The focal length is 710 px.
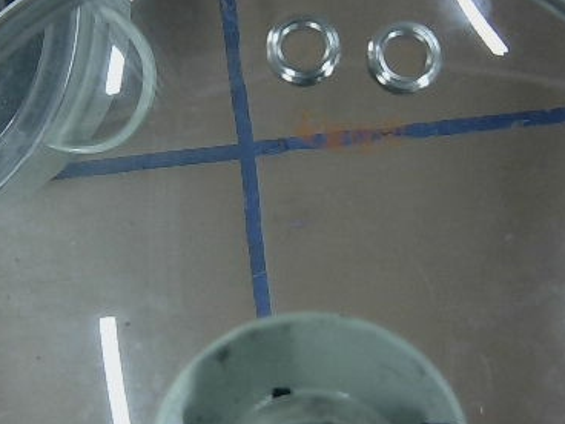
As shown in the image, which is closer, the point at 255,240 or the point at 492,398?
the point at 255,240

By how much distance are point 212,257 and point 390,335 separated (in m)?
0.330

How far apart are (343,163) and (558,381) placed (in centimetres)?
21.6

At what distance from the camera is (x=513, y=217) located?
0.477 meters

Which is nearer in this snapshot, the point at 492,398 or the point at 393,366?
the point at 393,366

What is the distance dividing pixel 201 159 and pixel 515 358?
254 mm

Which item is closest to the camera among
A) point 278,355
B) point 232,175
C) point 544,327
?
point 278,355

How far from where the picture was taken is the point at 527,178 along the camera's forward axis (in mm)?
472

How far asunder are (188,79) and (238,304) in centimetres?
15.3

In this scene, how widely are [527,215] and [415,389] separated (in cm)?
35.6

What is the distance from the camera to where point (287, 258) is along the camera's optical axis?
0.476 meters

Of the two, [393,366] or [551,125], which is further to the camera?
[551,125]

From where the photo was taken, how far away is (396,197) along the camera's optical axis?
0.471 metres

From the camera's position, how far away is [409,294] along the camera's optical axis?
0.485m

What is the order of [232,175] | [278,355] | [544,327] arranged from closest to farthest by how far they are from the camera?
[278,355] < [232,175] < [544,327]

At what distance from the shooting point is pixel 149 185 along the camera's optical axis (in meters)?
0.462

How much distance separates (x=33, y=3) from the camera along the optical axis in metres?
0.177

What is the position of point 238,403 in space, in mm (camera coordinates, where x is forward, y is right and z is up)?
(145, -9, -39)

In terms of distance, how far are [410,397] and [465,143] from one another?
1.117 ft

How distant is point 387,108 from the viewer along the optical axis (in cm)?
45.9

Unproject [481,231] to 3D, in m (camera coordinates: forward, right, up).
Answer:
(0.478, 0.131, -0.013)

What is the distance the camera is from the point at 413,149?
465 mm

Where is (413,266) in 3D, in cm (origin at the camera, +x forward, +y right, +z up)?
(48.1, 8.8, -3.6)
